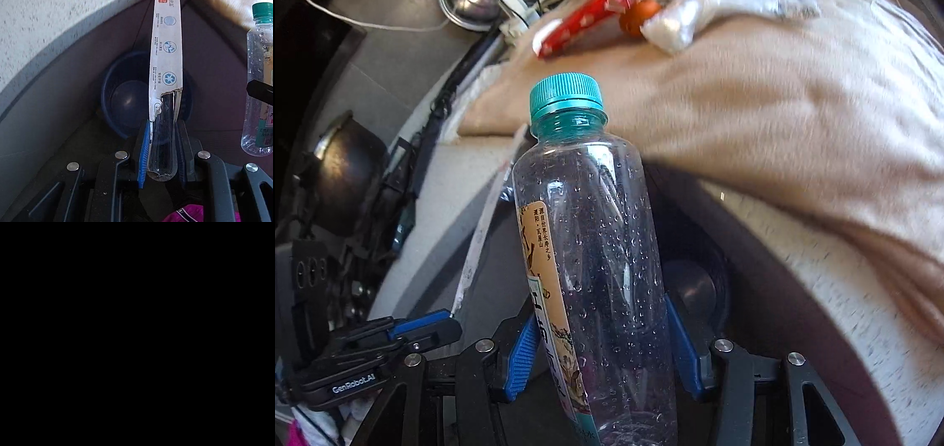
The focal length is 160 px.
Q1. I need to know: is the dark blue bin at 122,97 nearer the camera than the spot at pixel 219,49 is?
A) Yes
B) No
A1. B

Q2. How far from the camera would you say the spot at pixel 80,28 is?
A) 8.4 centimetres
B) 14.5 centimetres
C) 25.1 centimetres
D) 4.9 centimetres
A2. B

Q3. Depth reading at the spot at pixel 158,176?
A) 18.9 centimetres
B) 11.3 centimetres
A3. B

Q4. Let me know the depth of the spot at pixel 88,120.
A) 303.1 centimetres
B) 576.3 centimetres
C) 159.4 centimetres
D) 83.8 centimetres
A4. D

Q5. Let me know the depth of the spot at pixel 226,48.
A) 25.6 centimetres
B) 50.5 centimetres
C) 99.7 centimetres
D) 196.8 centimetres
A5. A

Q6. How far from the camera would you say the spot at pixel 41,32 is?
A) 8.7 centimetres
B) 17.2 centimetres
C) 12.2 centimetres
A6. C

